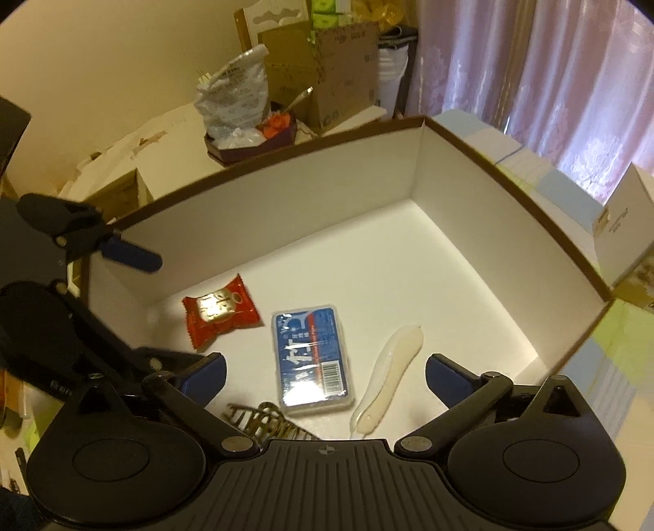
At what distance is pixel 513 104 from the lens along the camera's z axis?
95.9cm

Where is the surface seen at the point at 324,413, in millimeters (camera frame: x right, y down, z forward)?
(2, 104, 227)

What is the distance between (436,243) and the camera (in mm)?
310

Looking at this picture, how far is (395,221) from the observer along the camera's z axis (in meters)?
0.328

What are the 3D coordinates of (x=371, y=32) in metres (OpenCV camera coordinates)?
(0.189, -0.962, 0.877)

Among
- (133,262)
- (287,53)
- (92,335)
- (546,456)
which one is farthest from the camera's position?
(287,53)

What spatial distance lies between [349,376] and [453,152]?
228 mm

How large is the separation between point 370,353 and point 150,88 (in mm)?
1584

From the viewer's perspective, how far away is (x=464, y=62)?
99.1 cm

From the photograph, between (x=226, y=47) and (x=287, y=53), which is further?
(x=226, y=47)

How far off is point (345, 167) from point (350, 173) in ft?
0.033

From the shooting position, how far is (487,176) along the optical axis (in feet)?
0.765

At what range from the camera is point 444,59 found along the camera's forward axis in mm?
1067

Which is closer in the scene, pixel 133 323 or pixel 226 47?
pixel 133 323

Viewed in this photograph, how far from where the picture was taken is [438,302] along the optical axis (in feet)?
0.893

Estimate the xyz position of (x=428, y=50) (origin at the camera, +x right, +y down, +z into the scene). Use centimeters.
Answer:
(51.0, -111.1, 109.3)

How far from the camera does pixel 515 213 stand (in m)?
0.219

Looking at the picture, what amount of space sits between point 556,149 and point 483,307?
126.2 cm

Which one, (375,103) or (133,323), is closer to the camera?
(133,323)

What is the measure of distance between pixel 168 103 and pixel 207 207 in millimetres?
1469

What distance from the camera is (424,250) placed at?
12.04 inches

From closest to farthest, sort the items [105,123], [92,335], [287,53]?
[92,335] → [287,53] → [105,123]
